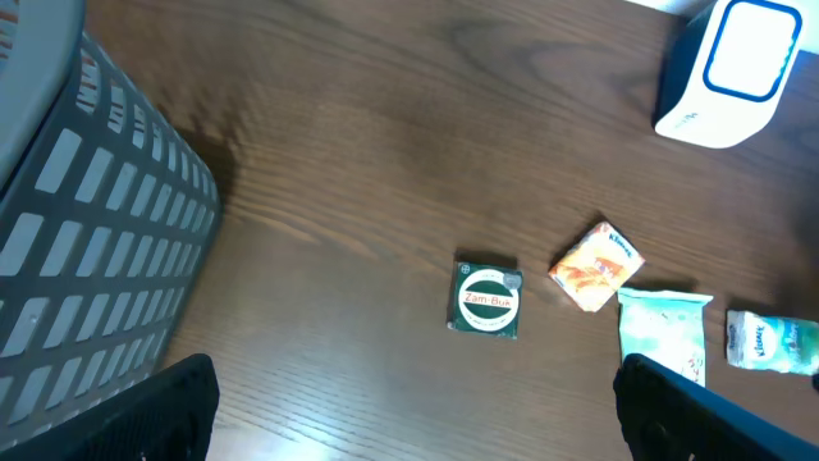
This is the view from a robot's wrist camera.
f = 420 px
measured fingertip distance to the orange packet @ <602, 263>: 34.4 cm.
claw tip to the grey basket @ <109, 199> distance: 20.0 cm.
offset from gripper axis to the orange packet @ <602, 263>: Right: 17.9 cm / down: 12.6 cm.
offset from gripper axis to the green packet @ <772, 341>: Right: 33.5 cm / down: 18.7 cm.
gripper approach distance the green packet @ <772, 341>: 22.8 cm.
